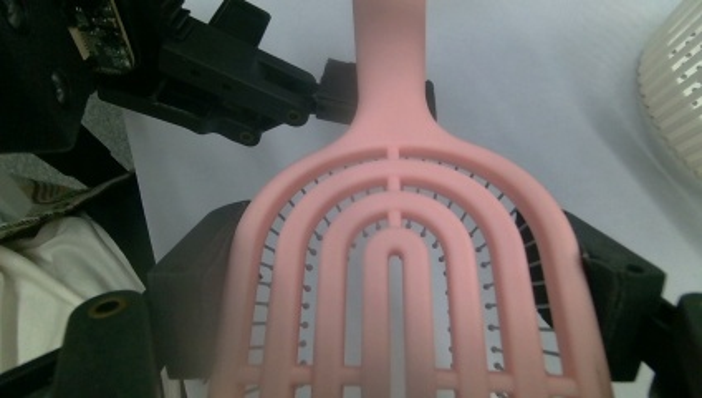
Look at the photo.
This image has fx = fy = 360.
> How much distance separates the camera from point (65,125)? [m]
0.103 m
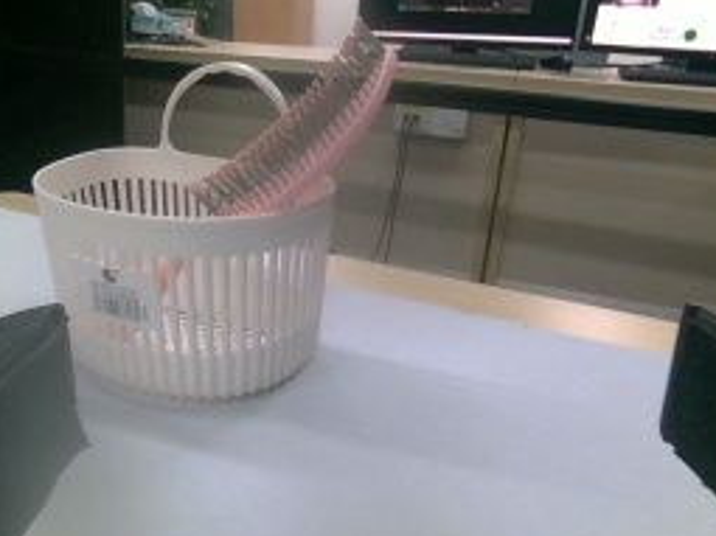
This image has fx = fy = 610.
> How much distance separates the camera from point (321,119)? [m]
0.276 m
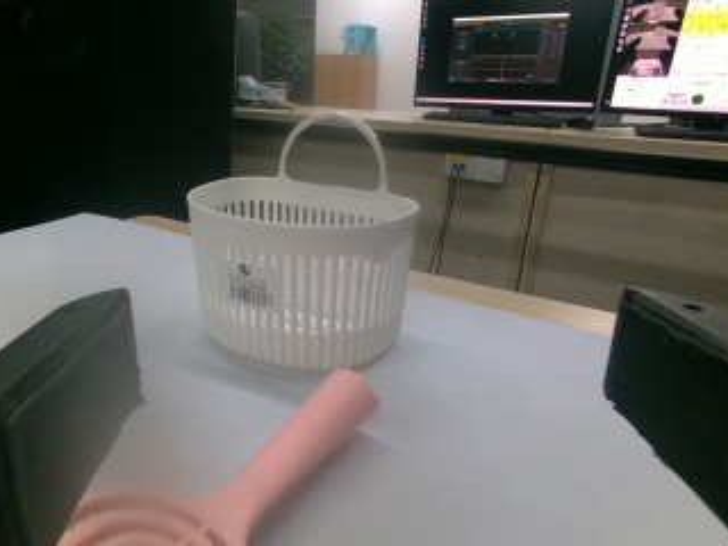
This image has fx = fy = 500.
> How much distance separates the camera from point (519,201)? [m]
1.429 m
